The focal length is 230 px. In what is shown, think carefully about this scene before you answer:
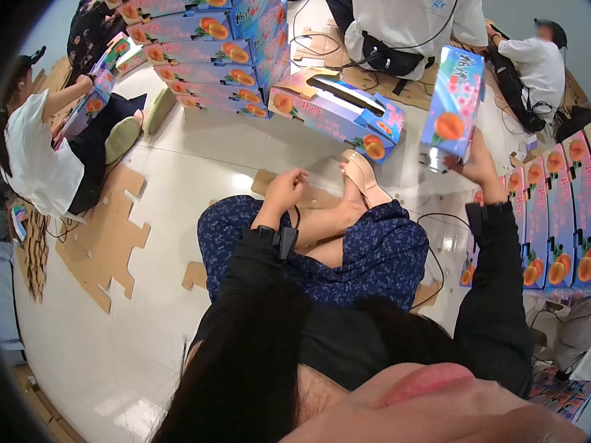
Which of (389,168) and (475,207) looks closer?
(475,207)

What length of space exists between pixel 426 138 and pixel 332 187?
388 millimetres

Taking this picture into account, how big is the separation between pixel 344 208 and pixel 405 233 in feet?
0.604

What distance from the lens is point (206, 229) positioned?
1.553 feet

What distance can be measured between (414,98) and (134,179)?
1.188 metres

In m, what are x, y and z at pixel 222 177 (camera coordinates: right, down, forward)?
(-0.249, -0.148, 0.732)

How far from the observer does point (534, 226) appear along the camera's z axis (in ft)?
1.173

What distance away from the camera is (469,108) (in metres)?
0.286

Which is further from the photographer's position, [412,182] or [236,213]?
[412,182]

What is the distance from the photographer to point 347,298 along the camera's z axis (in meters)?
0.496

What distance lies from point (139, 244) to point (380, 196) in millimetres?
847

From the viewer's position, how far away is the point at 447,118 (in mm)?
314

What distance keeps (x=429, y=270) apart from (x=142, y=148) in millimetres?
1201

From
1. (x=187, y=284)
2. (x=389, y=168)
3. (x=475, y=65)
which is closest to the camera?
(x=475, y=65)

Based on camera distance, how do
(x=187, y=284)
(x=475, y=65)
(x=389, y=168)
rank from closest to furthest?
1. (x=475, y=65)
2. (x=187, y=284)
3. (x=389, y=168)

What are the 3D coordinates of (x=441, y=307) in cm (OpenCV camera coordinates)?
(52.1, 31.9, 65.6)

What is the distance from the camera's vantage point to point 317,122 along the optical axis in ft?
2.005

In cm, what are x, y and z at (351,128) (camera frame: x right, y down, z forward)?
(15.1, -26.2, 58.2)

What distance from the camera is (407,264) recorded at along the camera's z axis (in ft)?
1.681

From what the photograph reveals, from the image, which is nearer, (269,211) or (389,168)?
(269,211)

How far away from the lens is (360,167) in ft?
2.126

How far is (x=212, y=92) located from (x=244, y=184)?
1.135ft

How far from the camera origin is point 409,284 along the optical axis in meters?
0.497
